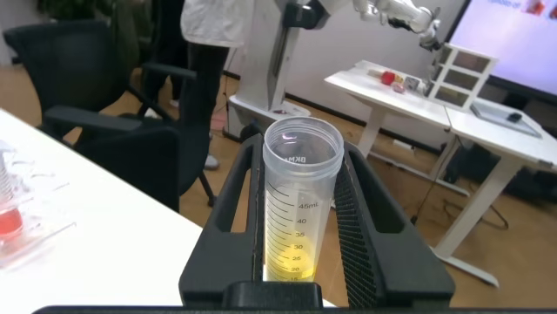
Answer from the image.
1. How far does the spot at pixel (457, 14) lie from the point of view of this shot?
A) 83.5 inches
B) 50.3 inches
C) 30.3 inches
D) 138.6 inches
A)
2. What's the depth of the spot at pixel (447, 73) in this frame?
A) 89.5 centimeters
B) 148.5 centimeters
B)
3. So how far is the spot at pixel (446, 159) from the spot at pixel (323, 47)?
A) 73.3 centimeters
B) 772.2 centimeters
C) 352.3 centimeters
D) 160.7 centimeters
D)
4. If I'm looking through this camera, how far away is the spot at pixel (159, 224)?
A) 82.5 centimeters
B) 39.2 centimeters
B)
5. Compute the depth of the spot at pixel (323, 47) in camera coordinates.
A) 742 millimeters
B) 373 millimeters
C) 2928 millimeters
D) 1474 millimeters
C)
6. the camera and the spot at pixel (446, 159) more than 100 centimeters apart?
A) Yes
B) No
A)
